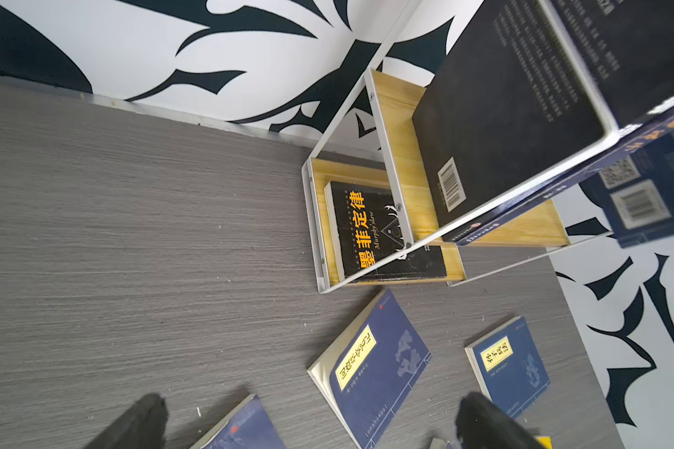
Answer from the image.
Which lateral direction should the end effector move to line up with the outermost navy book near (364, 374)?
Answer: right
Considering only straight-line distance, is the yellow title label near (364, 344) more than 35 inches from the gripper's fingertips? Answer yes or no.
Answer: No.
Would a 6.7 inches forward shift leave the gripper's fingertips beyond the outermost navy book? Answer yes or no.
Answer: No.
